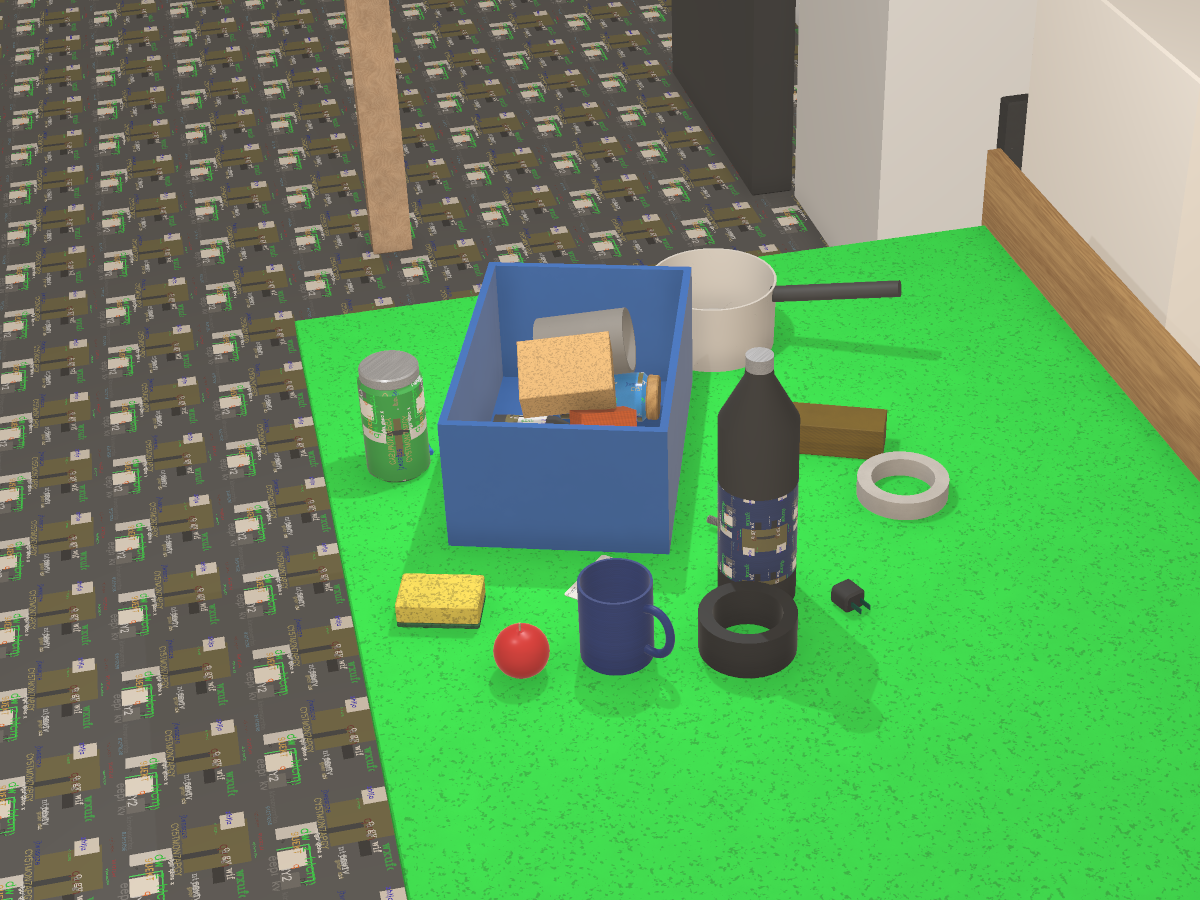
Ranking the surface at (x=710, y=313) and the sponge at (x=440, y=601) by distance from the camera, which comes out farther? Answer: The surface at (x=710, y=313).
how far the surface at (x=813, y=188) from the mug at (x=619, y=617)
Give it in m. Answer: Around 2.42 metres.
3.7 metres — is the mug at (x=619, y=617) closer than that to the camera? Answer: Yes.
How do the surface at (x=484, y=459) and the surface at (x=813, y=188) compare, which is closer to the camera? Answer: The surface at (x=484, y=459).
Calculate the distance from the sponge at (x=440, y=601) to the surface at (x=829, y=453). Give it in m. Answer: Around 0.55 metres.
